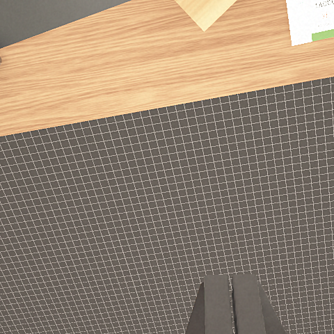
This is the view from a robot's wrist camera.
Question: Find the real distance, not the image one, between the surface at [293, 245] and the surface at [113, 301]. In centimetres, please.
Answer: 62.5 centimetres

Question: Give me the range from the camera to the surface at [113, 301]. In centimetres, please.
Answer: 162.1 centimetres

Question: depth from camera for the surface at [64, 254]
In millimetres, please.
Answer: 1538 millimetres

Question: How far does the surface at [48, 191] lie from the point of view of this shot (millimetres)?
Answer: 1428 millimetres

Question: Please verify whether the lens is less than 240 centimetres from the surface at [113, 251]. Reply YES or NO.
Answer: YES

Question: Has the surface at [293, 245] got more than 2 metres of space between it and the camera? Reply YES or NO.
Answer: NO

